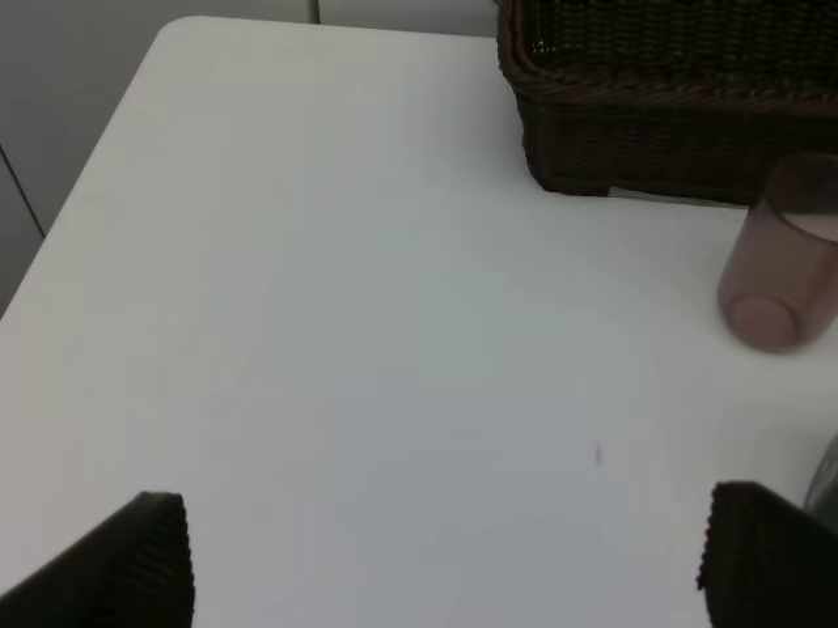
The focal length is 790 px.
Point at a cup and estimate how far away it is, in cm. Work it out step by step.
Position in the image: (778, 287)
Edges: (777, 164), (777, 351)
Size in pixels = 351 - 164 = 187 px
Physical size ~ 10.6 cm
Depth = focal length * physical size / size in pixels = 790 * 10.6 / 187 = 44.8 cm
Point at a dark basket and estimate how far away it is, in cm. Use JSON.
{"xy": [656, 97], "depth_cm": 44.6}
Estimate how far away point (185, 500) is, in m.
0.393
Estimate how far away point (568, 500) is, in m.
0.399
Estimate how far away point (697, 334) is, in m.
0.467
